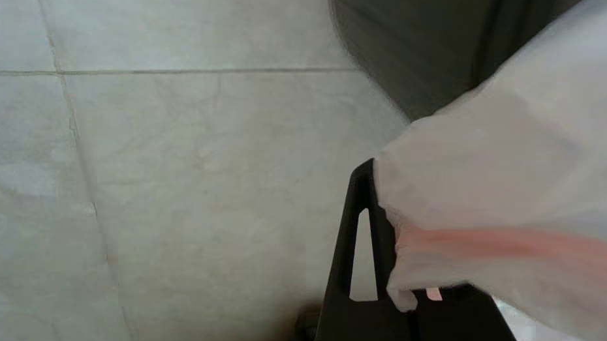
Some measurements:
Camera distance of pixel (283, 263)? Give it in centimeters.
roughly 47.5 centimeters
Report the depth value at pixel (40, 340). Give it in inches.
roughly 17.5 inches
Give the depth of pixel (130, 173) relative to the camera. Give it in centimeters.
roughly 38.2 centimeters
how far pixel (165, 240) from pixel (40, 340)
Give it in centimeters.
roughly 16.7 centimeters
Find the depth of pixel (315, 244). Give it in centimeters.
roughly 47.5 centimeters
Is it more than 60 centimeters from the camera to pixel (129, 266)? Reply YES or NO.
NO
